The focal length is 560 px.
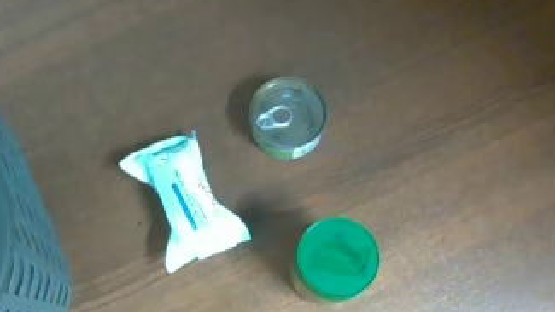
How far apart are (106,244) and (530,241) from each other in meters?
0.405

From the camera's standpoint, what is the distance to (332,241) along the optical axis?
453 mm

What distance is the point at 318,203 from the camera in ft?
1.804

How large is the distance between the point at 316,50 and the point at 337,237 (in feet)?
0.775

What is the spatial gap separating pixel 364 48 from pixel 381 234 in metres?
0.203

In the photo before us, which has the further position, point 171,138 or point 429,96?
point 429,96

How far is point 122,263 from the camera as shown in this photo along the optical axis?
0.520 m

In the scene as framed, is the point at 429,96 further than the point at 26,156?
Yes

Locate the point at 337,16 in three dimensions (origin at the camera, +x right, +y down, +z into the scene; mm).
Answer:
(64, -153, 624)

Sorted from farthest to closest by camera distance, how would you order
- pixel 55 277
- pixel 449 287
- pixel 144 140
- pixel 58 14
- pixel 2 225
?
pixel 58 14 > pixel 144 140 > pixel 449 287 > pixel 55 277 > pixel 2 225

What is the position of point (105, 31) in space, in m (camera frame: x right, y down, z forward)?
(-0.193, -0.139, 0.606)

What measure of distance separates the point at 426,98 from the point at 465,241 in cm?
15.2

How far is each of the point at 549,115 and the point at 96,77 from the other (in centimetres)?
47.2

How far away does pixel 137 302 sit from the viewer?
508mm

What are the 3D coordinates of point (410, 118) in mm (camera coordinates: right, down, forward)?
(134, -38, 585)

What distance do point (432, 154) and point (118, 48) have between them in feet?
1.148

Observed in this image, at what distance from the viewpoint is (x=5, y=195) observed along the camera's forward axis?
0.839ft

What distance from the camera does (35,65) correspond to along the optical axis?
1.929ft

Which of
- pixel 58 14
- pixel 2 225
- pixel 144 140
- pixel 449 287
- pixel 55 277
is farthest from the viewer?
pixel 58 14

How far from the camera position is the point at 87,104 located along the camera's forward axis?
575 mm

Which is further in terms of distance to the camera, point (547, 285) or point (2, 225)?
point (547, 285)

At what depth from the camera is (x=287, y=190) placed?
1.815ft

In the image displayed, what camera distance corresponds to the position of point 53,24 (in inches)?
23.88
